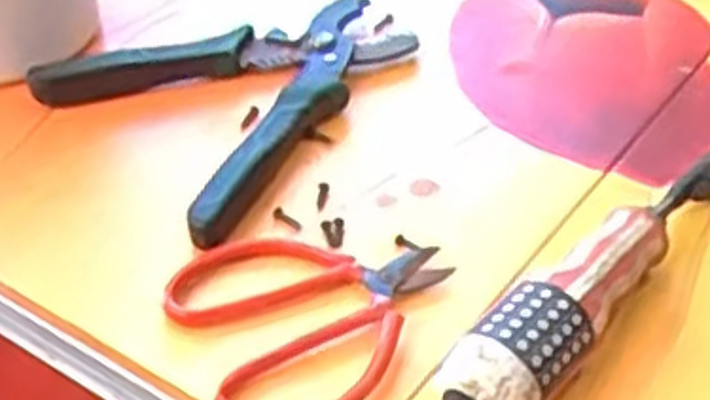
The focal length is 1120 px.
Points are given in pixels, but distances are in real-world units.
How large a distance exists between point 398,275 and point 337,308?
25 millimetres

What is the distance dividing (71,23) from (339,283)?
20.4 centimetres

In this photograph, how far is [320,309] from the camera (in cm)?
40.1

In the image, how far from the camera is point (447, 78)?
0.509 m

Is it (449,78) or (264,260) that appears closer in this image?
(264,260)

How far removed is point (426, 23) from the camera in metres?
0.536

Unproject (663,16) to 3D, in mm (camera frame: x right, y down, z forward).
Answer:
(144, -85, 530)

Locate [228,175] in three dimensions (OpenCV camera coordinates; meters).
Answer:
(-0.049, -0.010, 0.431)

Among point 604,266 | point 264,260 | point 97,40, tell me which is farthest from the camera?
point 97,40

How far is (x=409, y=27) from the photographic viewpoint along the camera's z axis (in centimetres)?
53.3

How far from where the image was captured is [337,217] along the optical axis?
436 millimetres

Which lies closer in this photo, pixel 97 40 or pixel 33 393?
pixel 97 40

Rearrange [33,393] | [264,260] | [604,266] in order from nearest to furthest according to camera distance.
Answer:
[604,266] → [264,260] → [33,393]

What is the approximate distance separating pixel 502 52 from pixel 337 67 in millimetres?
79

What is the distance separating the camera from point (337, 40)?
0.509m

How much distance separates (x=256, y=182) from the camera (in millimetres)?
447

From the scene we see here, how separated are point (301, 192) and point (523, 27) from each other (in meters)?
0.151

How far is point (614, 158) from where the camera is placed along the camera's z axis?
46.1 centimetres

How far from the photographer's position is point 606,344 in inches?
15.14

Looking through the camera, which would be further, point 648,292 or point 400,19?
point 400,19

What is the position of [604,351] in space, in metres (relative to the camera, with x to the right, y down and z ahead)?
(0.085, 0.052, 0.383)

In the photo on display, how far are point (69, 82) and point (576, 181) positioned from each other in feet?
0.729

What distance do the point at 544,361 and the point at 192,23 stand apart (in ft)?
0.887
